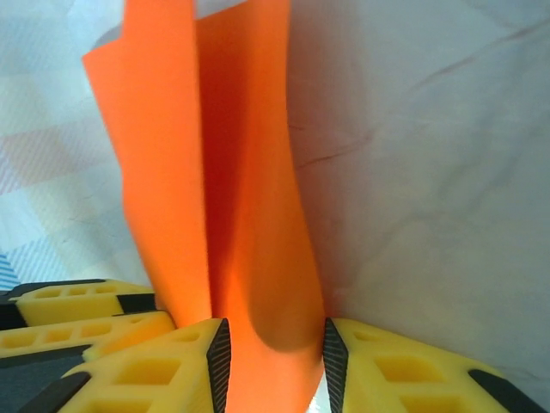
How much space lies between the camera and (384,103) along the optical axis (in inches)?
2.42

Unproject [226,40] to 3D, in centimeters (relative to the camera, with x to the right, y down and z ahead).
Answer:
(-1.0, -3.9, 7.8)

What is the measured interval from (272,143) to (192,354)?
4.9cm

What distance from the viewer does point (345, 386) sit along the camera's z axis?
6.9 centimetres

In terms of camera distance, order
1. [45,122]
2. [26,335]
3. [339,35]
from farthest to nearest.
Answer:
[45,122]
[26,335]
[339,35]

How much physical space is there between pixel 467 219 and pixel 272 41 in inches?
2.04

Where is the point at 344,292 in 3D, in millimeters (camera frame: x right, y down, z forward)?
(19, 22, 87)

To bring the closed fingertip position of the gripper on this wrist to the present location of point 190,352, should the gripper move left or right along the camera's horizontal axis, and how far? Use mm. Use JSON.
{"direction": "left", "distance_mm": 18}

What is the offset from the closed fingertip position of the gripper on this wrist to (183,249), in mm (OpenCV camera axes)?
(-33, -20, 30)

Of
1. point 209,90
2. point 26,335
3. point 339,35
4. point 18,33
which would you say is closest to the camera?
point 339,35

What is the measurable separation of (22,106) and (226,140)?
0.540 ft

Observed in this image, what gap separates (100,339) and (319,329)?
3.06 inches

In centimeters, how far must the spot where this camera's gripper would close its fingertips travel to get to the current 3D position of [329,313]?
1.6

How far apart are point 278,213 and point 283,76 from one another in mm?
33

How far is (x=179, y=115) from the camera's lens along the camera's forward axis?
9.7 cm

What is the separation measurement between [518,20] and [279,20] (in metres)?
0.04

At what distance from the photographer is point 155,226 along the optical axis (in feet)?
0.43

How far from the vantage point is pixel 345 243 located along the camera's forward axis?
0.08 m

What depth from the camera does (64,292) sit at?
0.513ft

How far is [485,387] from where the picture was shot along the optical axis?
0.185 ft

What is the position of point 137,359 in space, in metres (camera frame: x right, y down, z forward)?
(-0.027, 0.031, 0.068)

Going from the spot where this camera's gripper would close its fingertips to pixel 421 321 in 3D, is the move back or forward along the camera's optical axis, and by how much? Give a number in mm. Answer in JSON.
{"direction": "back", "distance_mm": 18}

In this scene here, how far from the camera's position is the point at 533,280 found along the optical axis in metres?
0.06

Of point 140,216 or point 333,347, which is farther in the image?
point 140,216

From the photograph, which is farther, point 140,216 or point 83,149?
point 83,149

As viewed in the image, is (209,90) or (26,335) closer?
(209,90)

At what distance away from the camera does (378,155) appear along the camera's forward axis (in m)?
0.07
